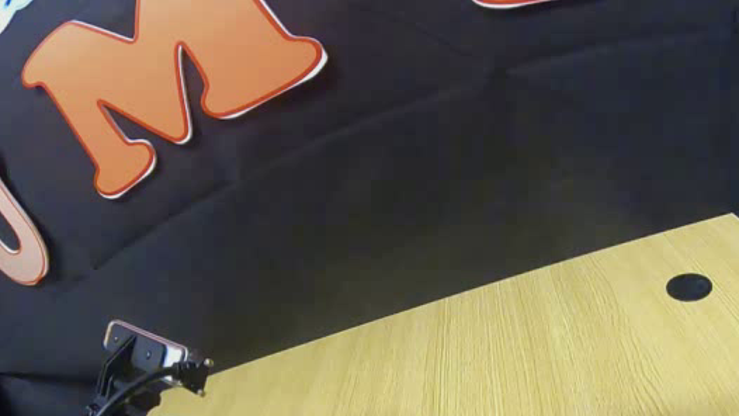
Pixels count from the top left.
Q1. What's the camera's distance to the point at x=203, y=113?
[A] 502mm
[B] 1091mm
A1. [A] 502mm

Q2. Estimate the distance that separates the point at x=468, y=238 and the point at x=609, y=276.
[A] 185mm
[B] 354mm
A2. [A] 185mm

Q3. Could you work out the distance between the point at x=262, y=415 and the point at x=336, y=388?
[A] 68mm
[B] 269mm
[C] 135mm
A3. [C] 135mm

